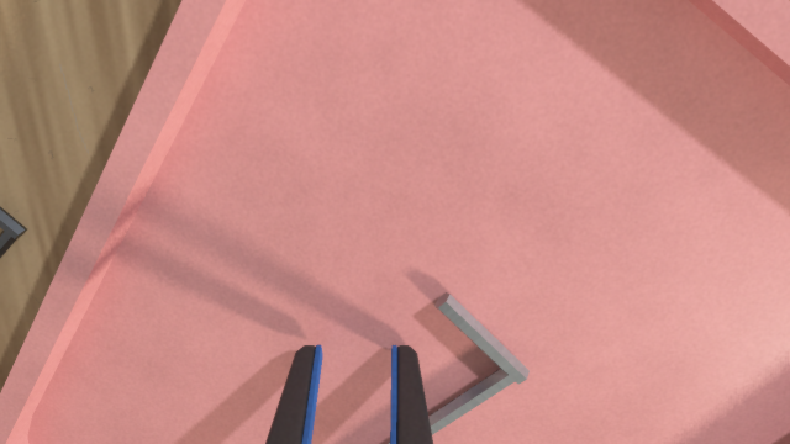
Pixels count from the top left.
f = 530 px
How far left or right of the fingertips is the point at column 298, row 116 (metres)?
Left: 0.010 m.

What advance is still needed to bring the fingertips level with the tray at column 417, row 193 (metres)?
About 0.012 m.

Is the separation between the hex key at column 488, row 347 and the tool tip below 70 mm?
Yes.

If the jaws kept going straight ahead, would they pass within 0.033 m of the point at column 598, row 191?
No.

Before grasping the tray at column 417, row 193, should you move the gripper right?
Yes.

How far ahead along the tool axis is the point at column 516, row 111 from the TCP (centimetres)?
About 1.5 cm.

